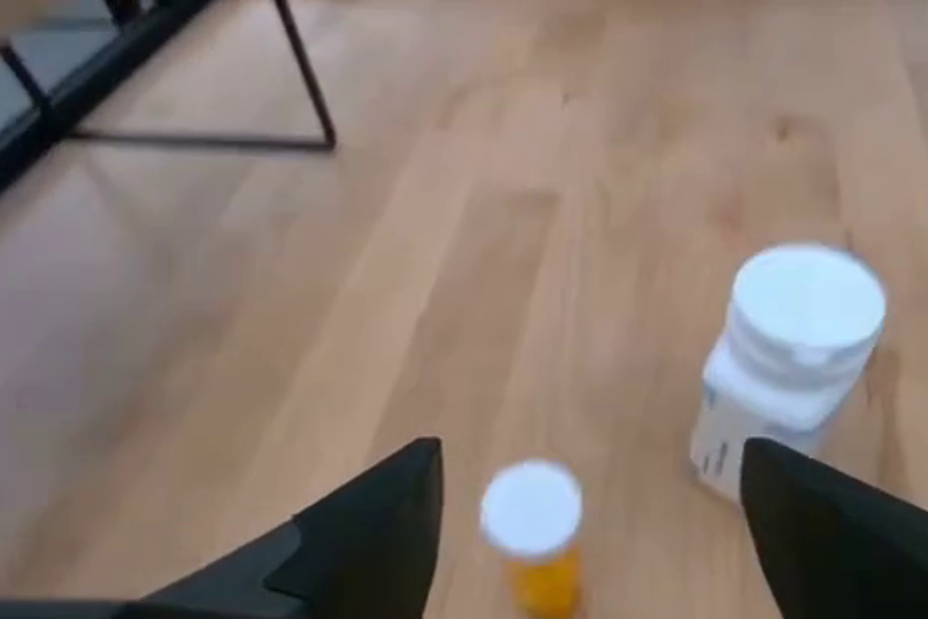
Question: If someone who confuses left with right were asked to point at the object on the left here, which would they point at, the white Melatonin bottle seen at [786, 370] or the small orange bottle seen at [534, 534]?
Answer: the white Melatonin bottle

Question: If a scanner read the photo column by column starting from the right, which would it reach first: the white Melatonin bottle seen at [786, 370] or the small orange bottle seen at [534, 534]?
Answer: the white Melatonin bottle

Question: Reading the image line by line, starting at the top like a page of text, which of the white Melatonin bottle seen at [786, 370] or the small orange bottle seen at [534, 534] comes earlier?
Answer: the white Melatonin bottle

